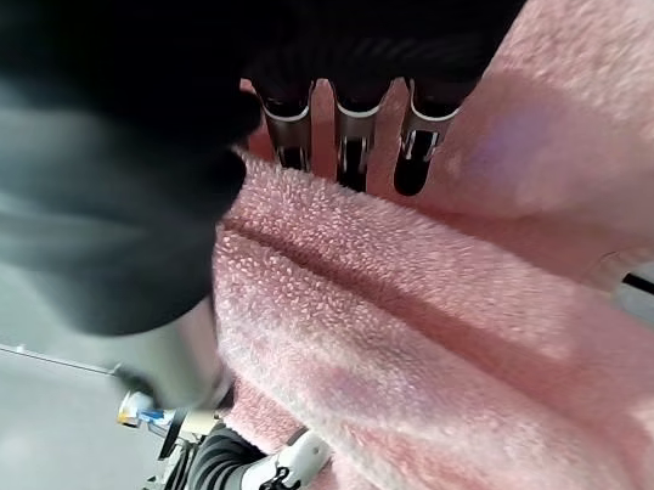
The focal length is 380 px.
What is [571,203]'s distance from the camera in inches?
7.30

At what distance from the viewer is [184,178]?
0.06 metres

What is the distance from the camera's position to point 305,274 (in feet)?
0.40

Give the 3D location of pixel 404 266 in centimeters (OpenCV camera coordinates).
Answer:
(2.4, 0.7, 12.1)

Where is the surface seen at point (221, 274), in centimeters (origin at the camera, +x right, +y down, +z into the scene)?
(-3.3, 0.9, 11.8)

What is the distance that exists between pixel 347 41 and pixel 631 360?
0.15 meters

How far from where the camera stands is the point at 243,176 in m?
0.07

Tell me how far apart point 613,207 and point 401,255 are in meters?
0.13

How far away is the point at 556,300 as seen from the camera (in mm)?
133

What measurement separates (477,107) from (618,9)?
52 mm

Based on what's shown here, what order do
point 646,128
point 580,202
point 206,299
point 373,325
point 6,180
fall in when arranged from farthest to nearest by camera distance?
point 580,202
point 646,128
point 373,325
point 206,299
point 6,180

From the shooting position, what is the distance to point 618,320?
139 mm

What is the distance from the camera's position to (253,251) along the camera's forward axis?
0.12 meters

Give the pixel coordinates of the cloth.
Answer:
(444, 360)

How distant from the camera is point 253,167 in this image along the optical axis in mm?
117

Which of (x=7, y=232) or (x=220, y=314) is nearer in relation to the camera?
(x=7, y=232)

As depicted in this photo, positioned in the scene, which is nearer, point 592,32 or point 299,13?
point 299,13
